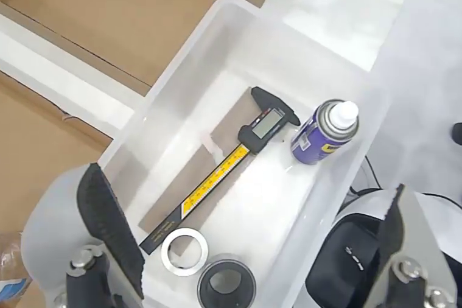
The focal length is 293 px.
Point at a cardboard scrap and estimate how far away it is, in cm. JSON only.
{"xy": [226, 129], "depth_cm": 35.6}
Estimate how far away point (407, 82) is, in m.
1.272
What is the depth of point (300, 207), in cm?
34.7
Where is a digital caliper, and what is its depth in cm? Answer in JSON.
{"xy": [232, 162], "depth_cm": 33.9}
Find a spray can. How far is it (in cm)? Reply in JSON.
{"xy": [323, 136], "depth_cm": 27.1}
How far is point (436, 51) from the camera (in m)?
1.325
